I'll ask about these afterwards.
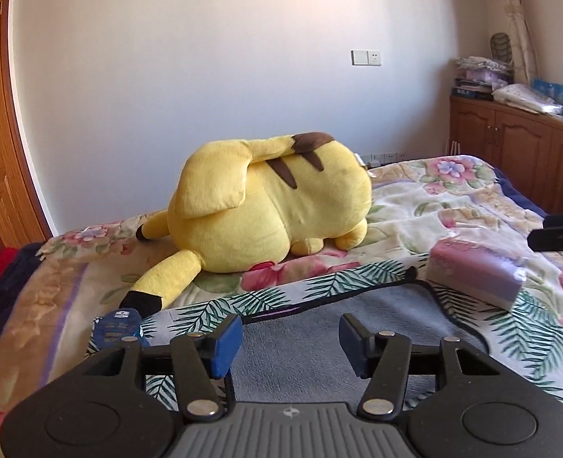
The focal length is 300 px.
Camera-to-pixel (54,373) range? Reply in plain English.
The camera is 305mm from pixel (54,373).
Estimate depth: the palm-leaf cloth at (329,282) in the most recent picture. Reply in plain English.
Somewhere near 441mm.
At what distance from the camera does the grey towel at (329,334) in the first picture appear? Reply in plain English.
Estimated at 341mm.
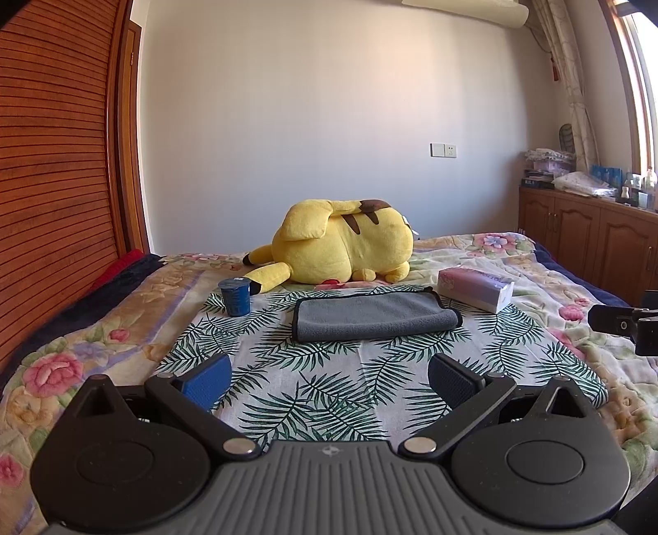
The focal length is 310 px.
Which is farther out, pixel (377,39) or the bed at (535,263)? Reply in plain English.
Pixel (377,39) sits farther back.
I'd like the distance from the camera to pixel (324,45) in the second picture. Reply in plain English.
Close to 1403mm.
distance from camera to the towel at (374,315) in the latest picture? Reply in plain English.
Roughly 563mm.
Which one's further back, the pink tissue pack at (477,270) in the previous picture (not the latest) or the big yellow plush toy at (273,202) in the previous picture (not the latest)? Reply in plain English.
The big yellow plush toy is the more distant one.
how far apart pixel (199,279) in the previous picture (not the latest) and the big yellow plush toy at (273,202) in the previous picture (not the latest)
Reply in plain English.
Somewhere around 184mm.
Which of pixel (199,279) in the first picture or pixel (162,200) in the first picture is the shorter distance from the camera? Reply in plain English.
Should be pixel (199,279) in the first picture.
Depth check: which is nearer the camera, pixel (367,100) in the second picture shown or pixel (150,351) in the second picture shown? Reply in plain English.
Pixel (150,351) in the second picture shown is the nearer one.
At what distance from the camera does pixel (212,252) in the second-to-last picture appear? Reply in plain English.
It's 479mm away.
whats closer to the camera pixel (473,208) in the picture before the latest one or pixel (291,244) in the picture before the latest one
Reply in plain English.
Pixel (291,244) in the picture before the latest one is closer to the camera.
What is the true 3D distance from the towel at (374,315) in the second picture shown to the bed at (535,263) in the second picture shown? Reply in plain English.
It comes to 717mm.
